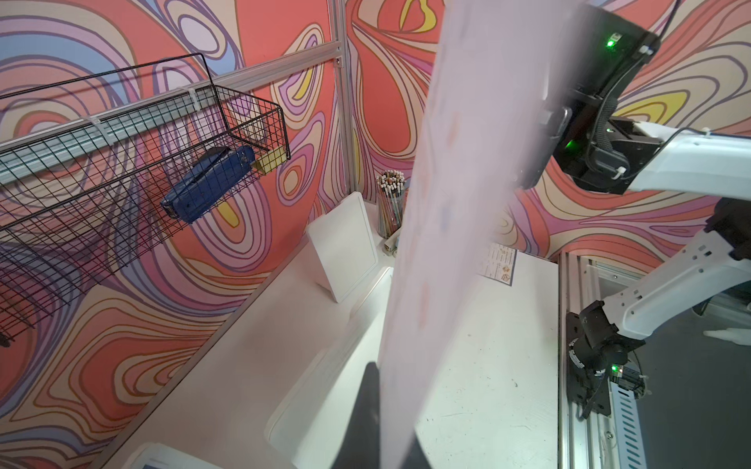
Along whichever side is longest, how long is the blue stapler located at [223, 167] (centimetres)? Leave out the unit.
14.4
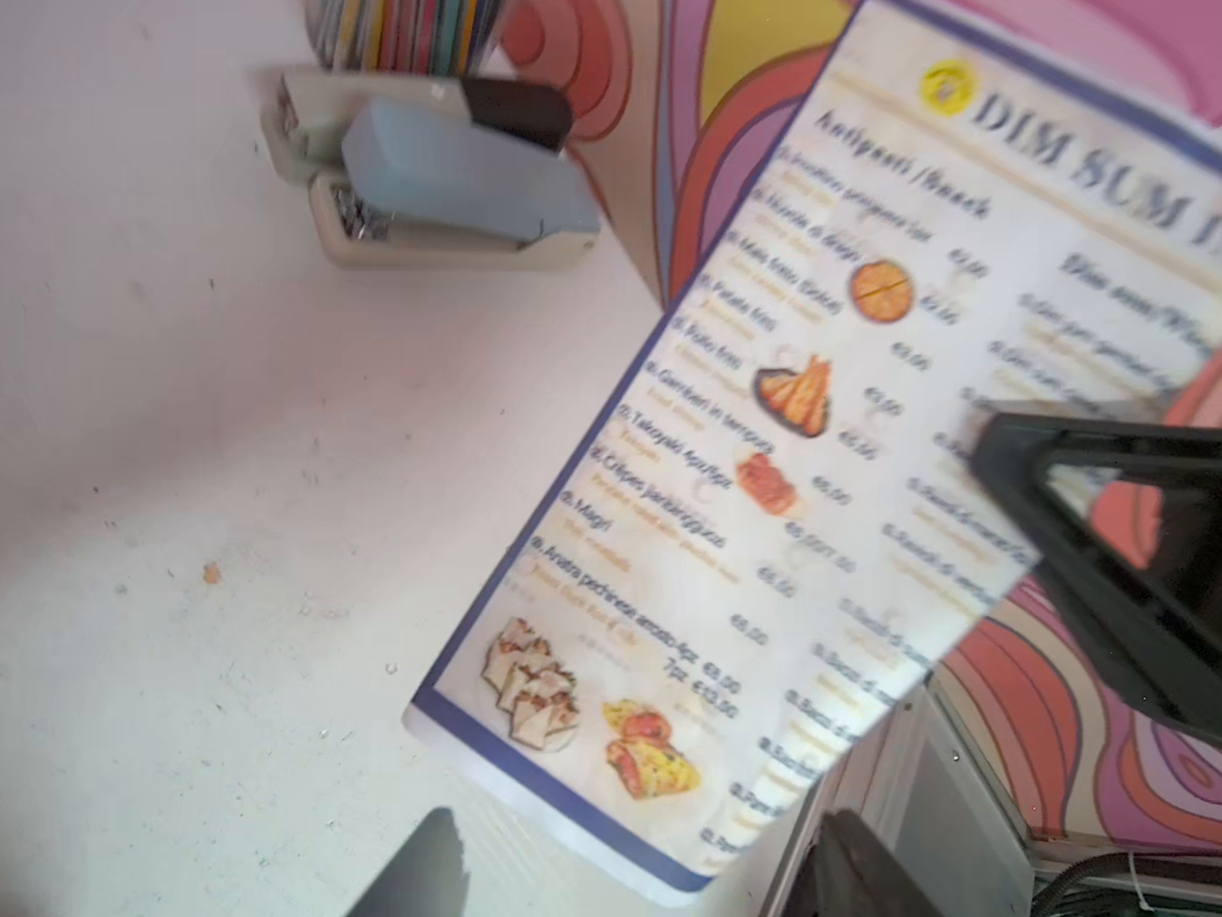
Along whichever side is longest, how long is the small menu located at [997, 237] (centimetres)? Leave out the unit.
22.2
